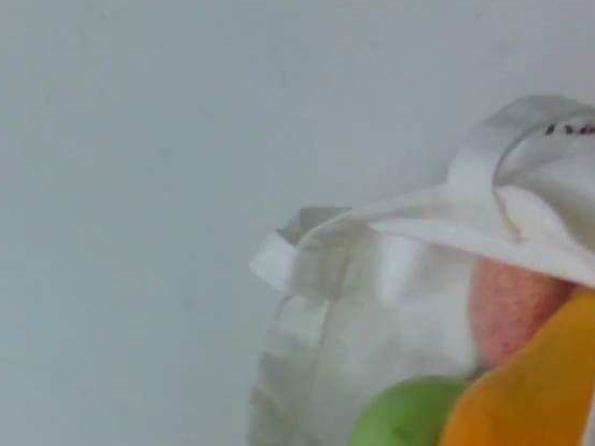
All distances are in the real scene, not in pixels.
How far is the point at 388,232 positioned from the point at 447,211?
42mm

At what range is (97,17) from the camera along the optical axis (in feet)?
1.75

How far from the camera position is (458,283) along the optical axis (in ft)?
1.46

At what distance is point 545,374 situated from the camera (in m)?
0.35

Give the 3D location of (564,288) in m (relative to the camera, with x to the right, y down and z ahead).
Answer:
(0.101, 0.025, 0.388)

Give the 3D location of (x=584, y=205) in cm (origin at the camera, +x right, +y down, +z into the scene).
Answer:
(9.7, -0.5, 34.9)

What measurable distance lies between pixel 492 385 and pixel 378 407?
0.231 ft

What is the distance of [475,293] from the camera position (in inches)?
16.33

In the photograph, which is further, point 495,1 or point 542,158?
point 495,1

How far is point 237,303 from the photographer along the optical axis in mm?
627

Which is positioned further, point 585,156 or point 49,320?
point 49,320

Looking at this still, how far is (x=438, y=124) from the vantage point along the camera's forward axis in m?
0.58

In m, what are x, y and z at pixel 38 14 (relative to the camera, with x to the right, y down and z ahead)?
(-0.140, -0.113, 0.529)

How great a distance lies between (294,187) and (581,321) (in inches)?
10.08

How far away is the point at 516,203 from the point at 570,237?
0.03 meters

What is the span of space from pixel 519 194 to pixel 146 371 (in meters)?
0.35

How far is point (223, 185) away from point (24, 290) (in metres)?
0.14

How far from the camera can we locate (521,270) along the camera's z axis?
39.3 cm

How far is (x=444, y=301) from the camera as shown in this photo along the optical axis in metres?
0.45

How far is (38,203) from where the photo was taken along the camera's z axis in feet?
1.89
